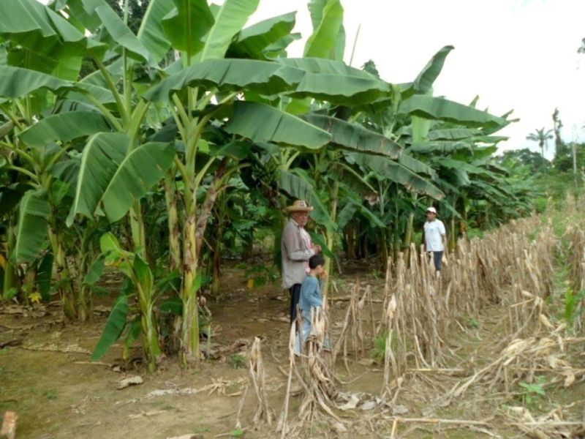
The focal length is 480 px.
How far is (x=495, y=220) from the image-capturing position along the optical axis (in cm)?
1984

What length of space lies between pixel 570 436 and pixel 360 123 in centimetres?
671

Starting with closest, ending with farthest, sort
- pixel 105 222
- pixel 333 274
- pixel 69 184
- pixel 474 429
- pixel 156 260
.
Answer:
pixel 474 429 < pixel 69 184 < pixel 105 222 < pixel 156 260 < pixel 333 274

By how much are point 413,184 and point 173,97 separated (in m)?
3.75

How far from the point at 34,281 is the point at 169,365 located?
3.71m

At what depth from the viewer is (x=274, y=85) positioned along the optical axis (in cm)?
421

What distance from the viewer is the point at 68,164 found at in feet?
17.9

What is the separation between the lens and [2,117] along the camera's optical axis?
23.2 ft

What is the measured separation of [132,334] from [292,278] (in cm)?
179

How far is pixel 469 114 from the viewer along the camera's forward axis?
5.44m

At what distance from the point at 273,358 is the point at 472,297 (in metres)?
2.71

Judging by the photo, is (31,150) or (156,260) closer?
(31,150)

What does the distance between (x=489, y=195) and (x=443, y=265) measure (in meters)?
7.35

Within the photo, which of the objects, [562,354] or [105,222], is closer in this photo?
[562,354]

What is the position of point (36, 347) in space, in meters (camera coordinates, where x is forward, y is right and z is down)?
(6.08, -3.22, 1.61)

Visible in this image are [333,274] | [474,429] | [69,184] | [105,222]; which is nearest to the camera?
[474,429]

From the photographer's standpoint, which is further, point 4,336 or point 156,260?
point 156,260

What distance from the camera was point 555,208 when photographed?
2388 centimetres

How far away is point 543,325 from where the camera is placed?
454 centimetres

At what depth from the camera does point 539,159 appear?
189 ft

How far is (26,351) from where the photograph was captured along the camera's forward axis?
19.6ft

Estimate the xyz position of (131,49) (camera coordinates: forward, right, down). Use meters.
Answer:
(4.07, -1.35, -1.43)

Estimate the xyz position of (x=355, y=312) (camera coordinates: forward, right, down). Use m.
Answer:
(4.94, 0.64, 0.94)
